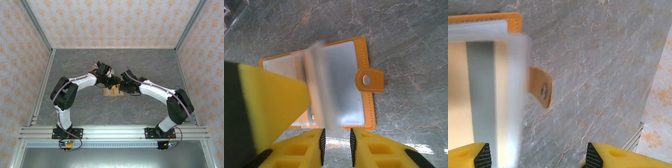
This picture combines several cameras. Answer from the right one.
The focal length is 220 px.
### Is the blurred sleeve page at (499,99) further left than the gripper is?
Yes.

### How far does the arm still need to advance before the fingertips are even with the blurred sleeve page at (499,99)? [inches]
2.2

